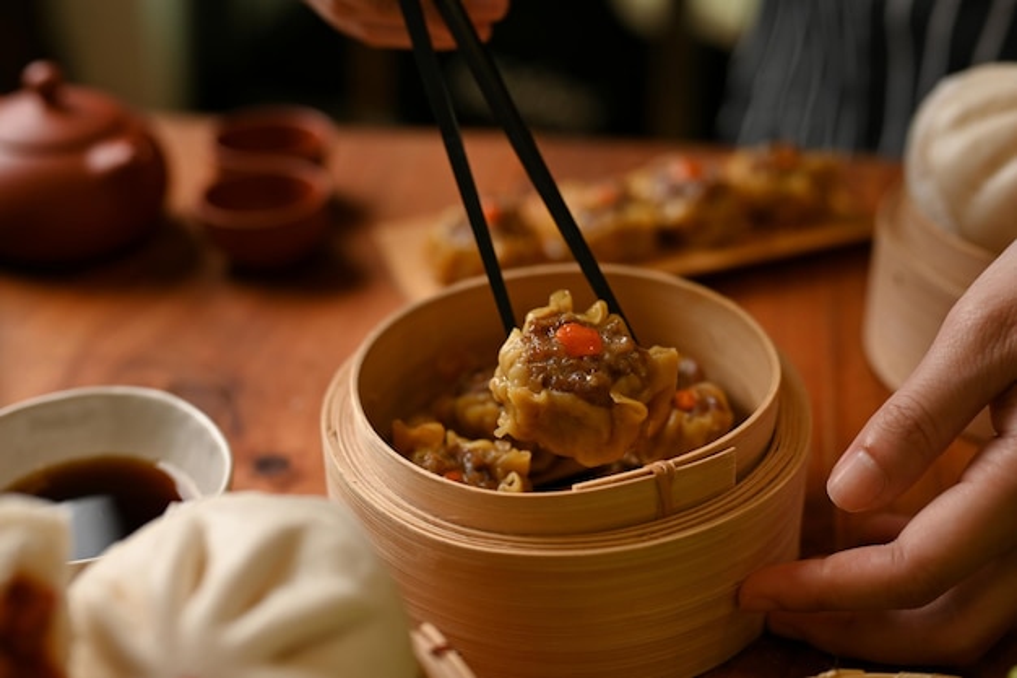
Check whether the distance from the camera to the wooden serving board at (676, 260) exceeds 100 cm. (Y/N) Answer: N
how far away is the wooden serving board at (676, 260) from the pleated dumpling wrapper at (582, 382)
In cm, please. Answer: approx. 23.3 cm
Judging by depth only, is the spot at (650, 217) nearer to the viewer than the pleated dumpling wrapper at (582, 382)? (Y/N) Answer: N
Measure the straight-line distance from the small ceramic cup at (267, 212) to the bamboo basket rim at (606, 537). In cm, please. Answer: approx. 33.3 cm
